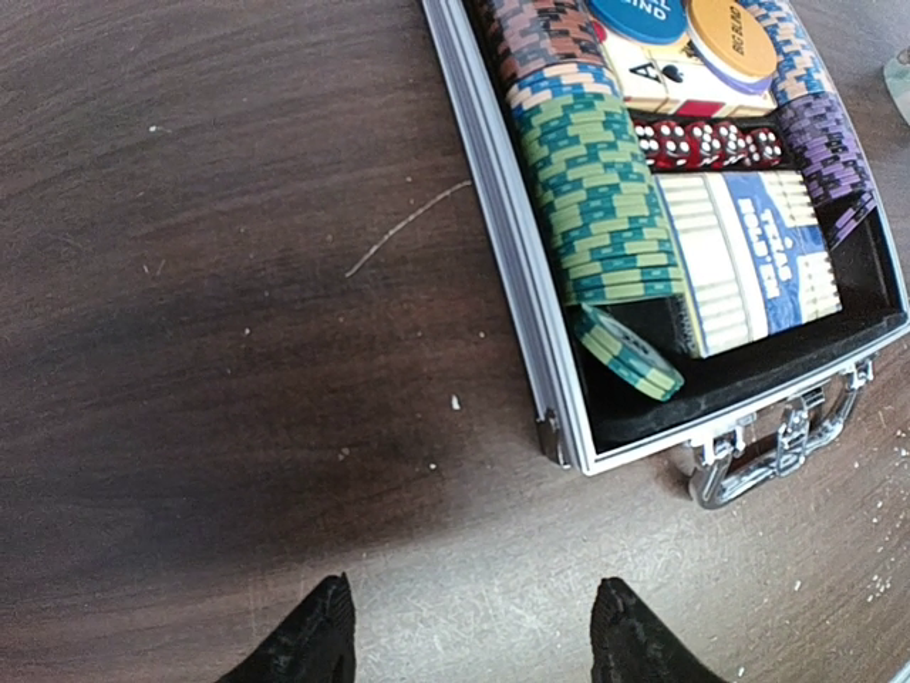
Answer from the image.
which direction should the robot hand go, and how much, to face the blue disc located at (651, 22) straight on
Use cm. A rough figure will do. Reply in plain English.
7 centimeters to the right and 15 centimeters up, then it's aligned.
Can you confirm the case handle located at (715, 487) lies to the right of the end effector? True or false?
True.
